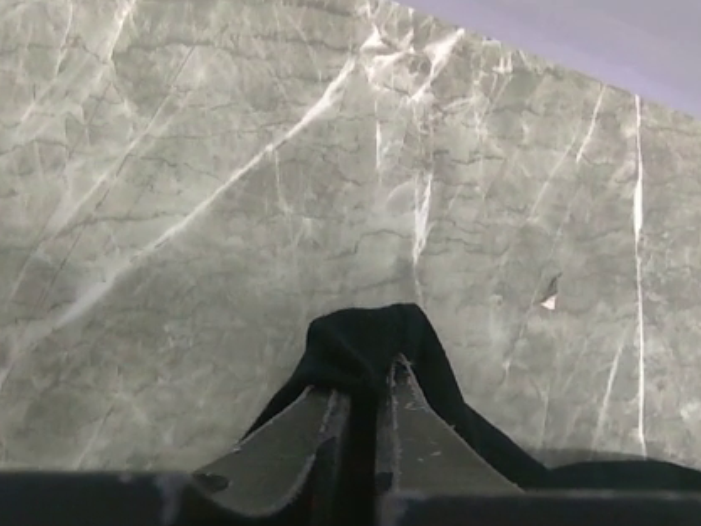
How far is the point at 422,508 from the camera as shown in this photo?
0.037 m

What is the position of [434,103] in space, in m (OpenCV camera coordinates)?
(0.030, -0.057, 0.236)

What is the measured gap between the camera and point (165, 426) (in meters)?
0.196

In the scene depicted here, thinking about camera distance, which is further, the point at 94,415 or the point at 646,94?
the point at 646,94

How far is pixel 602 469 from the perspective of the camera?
245 mm

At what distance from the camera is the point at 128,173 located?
198mm

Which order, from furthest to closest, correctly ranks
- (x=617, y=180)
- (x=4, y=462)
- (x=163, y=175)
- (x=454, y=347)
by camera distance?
(x=617, y=180), (x=454, y=347), (x=163, y=175), (x=4, y=462)

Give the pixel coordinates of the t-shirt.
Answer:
[370,338]

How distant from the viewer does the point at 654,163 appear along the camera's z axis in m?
0.270

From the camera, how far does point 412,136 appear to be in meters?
0.231

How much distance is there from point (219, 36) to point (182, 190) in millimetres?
51

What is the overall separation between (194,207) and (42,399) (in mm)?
69

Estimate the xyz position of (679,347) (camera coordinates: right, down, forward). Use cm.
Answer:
(13.9, 3.5, 26.7)

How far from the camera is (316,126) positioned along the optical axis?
0.720 feet

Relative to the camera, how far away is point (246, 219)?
0.209 meters

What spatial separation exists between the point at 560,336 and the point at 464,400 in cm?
4.8

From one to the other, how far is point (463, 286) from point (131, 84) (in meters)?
0.126
